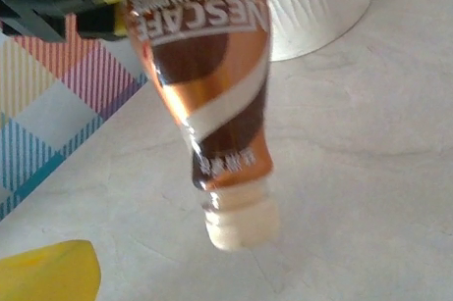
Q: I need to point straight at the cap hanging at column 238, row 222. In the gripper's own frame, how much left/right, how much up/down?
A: 2.1 cm to the left, 4.0 cm down
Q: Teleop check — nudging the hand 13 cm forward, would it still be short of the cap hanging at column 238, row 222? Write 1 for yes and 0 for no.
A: 0
